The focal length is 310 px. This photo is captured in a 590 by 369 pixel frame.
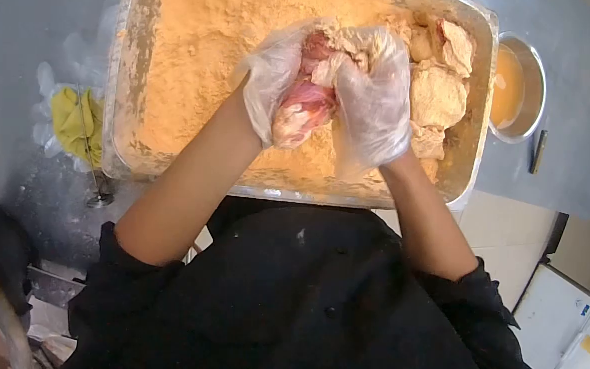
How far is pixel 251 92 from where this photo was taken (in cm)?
23.4

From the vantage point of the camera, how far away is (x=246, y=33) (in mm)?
413

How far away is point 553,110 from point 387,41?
70.6 centimetres

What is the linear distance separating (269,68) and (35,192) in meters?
0.562

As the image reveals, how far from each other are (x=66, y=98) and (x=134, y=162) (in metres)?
0.220

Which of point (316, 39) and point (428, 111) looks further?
point (428, 111)

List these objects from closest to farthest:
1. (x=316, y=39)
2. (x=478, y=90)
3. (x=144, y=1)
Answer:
(x=316, y=39) → (x=144, y=1) → (x=478, y=90)

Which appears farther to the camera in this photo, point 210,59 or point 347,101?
point 210,59

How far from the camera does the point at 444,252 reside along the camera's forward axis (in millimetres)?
309

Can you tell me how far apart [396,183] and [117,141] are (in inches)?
12.59

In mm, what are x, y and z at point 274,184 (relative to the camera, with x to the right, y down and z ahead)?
(-26, 0, 386)

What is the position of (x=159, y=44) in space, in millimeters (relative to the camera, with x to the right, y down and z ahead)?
(-202, -201, 387)

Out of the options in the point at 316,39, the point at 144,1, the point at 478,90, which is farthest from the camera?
the point at 478,90

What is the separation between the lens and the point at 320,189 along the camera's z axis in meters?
0.396

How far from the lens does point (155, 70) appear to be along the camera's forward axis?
0.399 m

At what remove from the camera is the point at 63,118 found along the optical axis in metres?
0.407

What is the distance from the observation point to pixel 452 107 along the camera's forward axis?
40.8 cm

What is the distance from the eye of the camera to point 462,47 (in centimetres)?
37.2

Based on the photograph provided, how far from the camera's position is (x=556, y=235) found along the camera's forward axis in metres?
2.046

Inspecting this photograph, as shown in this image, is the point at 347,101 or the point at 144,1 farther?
the point at 144,1

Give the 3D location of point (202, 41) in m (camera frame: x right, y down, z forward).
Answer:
(-0.143, -0.215, 0.417)

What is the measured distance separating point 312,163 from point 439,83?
22.7 centimetres

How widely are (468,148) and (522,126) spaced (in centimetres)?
20.3
